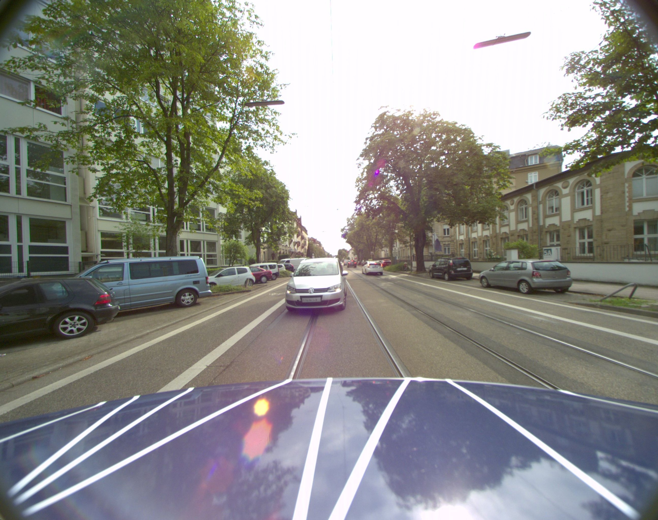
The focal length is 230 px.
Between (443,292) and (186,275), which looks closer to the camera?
(186,275)

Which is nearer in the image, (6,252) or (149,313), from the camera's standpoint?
(149,313)

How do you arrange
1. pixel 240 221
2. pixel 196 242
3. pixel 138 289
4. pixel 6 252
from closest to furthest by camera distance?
pixel 138 289
pixel 6 252
pixel 240 221
pixel 196 242

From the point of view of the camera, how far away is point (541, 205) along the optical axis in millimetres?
20872

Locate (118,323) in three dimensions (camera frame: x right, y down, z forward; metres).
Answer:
(-6.77, 1.93, 7.39)

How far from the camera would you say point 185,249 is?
76.1 feet

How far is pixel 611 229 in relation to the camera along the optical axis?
15.6 meters

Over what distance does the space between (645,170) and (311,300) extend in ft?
34.7

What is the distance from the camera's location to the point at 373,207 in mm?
26755

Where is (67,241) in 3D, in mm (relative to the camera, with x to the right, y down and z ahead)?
(-14019, -1104, 12307)

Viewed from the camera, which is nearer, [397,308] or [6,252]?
[397,308]

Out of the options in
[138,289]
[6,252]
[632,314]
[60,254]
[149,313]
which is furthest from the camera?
[60,254]

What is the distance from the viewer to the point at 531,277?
934cm

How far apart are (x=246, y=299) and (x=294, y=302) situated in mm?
5455

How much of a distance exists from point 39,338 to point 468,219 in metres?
21.2

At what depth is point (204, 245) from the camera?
2497 cm

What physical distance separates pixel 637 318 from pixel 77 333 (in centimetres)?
1374

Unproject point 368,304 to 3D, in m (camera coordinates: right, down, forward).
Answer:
(1.42, 1.56, 8.60)

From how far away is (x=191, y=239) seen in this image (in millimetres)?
23634

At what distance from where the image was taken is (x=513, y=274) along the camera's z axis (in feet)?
33.6

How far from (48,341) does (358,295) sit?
32.6ft

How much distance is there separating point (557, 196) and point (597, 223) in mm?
5989

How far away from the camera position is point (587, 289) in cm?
1021
